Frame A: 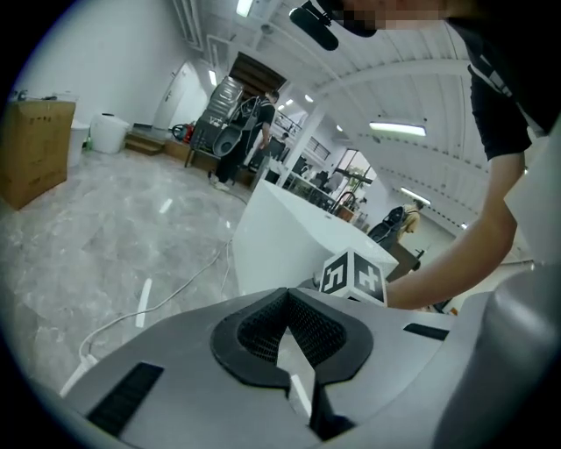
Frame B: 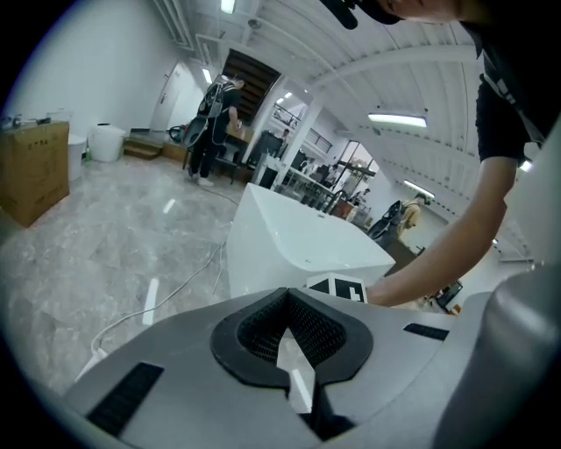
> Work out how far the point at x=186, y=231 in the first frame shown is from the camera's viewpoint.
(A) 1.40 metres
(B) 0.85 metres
(B) 0.85 metres
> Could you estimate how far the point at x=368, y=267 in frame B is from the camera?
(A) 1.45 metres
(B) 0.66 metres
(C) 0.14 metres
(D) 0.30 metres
(B) 0.66 metres
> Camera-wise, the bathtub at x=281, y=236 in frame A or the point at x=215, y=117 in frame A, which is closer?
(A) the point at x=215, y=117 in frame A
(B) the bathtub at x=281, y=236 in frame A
(B) the bathtub at x=281, y=236 in frame A
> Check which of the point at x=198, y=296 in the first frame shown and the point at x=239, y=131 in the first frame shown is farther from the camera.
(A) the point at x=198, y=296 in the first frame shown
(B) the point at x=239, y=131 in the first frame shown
(B) the point at x=239, y=131 in the first frame shown
